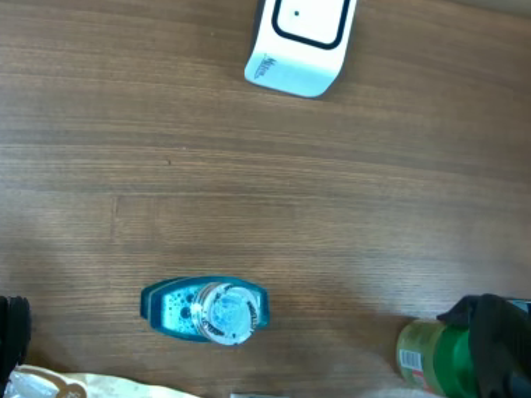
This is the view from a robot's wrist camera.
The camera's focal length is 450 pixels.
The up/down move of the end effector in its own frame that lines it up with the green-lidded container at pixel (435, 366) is 23.3 centimetres down.
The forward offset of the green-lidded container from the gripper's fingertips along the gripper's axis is 17.9 centimetres.
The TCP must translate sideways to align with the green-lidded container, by 15.2 centimetres to the right.
